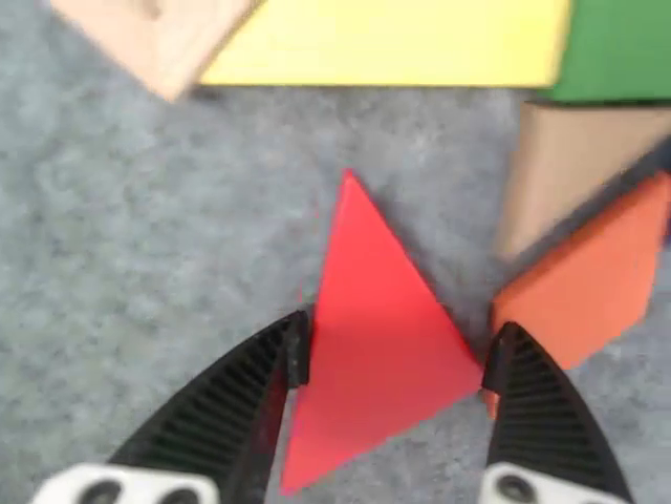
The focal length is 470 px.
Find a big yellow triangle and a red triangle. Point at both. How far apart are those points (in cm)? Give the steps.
Big yellow triangle: at (331, 42), depth: about 8.6 cm
Red triangle: at (392, 362), depth: about 11.7 cm
Difference in the image plane: about 6.7 cm
Depth difference = 11.7 - 8.6 = 3.1 cm
Straight-line distance = sqrt(difference in the image plane^2 + depth difference^2) = sqrt(6.7^2 + 3.1^2) = 7.4 cm
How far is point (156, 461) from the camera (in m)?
0.08
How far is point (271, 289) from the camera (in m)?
0.12
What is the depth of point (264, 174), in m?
0.10
